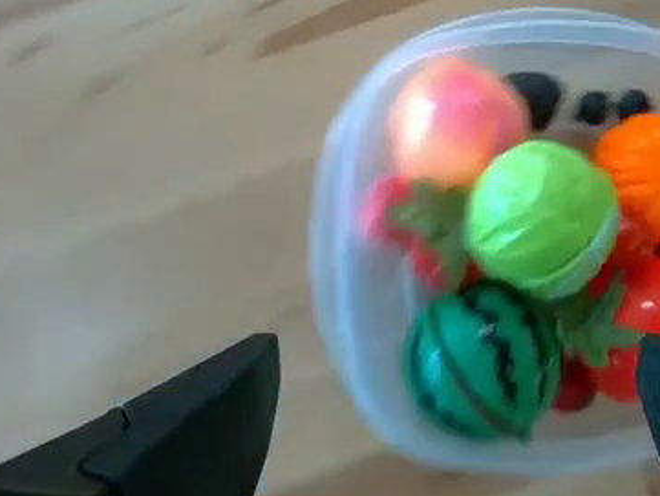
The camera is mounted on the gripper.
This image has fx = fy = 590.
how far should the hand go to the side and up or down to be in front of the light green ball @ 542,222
right by 1.1 inches, up by 0.1 inches
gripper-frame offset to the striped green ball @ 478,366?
right by 0.4 inches, down by 1.9 inches, forward by 3.3 inches
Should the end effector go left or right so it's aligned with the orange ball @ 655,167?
right
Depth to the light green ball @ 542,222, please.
7.3 inches
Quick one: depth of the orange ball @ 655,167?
8.5 inches
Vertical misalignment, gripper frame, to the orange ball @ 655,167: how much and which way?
up by 0.5 inches
